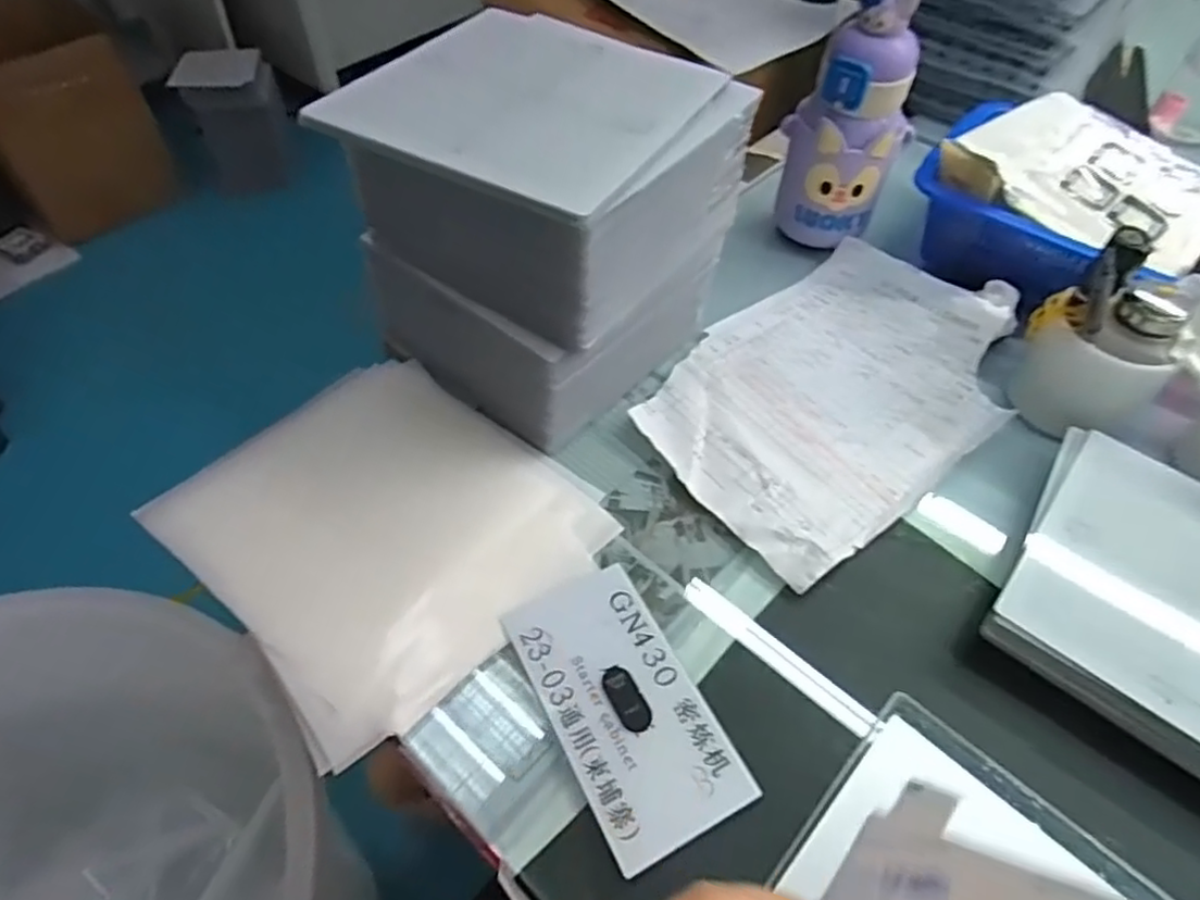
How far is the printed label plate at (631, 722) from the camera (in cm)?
38.5
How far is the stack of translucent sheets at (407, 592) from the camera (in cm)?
44.8
